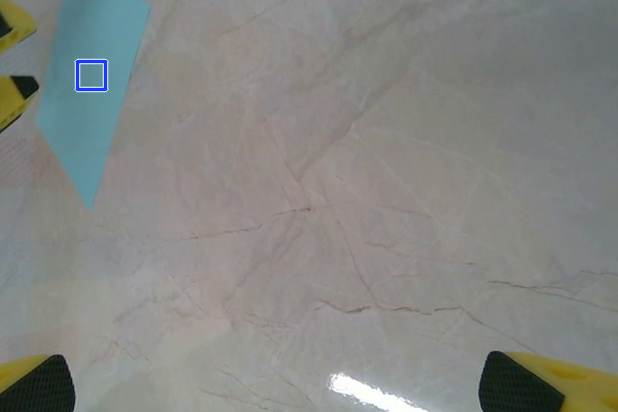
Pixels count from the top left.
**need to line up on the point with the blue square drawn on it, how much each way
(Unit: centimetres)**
16.8 centimetres left, then 1.7 centimetres up

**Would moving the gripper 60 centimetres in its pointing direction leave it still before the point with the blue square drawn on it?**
no

